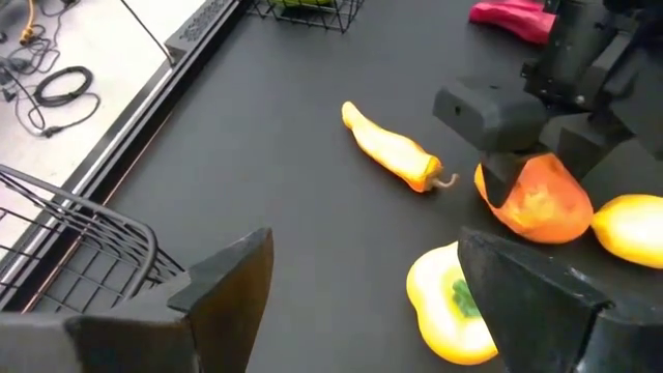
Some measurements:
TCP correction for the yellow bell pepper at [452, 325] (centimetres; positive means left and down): -6.1, 9.2
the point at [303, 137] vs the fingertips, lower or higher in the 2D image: higher
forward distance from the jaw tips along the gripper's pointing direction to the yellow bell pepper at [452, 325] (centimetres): 6.7
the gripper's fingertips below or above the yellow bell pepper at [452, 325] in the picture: above
